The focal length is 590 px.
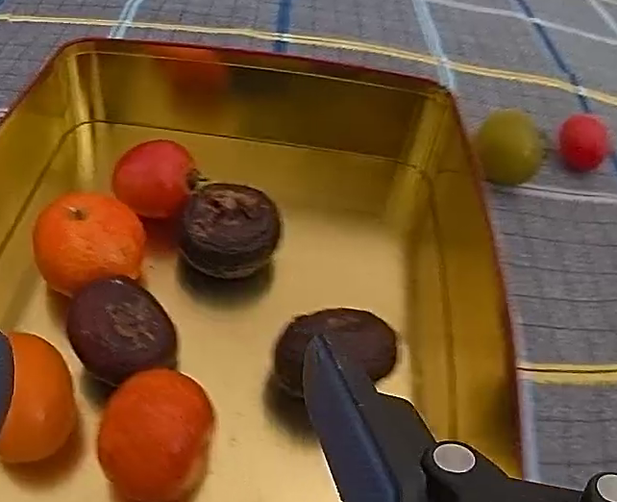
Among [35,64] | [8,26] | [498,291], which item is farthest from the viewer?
[8,26]

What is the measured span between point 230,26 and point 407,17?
0.134 meters

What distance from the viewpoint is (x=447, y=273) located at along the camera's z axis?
22.6cm

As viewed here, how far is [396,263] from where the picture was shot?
0.792 ft

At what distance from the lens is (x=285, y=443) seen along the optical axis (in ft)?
0.600

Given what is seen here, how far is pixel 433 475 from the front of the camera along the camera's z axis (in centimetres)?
7.7

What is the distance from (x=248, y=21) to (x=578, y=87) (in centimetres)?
23.3

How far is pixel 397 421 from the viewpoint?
0.291ft

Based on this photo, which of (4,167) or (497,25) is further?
(497,25)

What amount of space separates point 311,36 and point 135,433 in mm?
289

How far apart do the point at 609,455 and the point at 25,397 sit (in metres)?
0.202

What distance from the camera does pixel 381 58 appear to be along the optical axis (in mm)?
352

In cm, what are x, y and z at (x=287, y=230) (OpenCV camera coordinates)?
(-0.8, -0.8, 24.4)

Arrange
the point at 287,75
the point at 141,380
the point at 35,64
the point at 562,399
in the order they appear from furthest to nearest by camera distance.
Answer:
the point at 35,64
the point at 287,75
the point at 562,399
the point at 141,380

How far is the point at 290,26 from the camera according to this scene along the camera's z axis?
0.367m

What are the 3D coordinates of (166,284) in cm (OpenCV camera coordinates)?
(-5.2, 1.3, 21.6)

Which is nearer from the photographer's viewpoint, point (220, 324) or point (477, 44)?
point (220, 324)

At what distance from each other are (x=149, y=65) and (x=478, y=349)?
0.178 m

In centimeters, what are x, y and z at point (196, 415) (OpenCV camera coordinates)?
(-2.8, 4.4, 15.1)

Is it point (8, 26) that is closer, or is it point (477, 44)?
point (8, 26)

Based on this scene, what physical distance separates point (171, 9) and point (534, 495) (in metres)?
0.370

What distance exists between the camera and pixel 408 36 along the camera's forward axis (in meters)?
0.382

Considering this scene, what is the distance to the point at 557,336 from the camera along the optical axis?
0.228m
